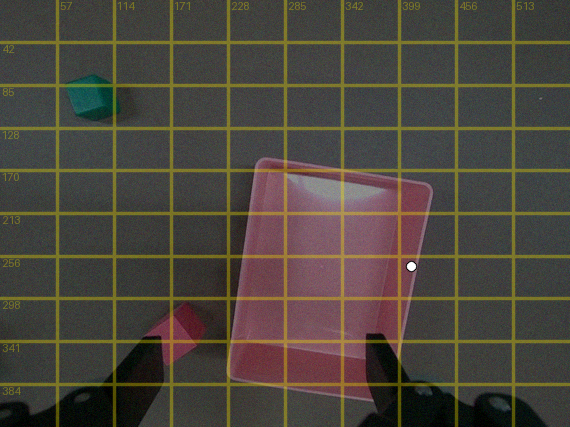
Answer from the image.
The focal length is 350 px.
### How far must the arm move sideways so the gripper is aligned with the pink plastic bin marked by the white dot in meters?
0.186 m right.

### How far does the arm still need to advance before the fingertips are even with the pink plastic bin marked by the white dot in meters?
Approx. 0.309 m.

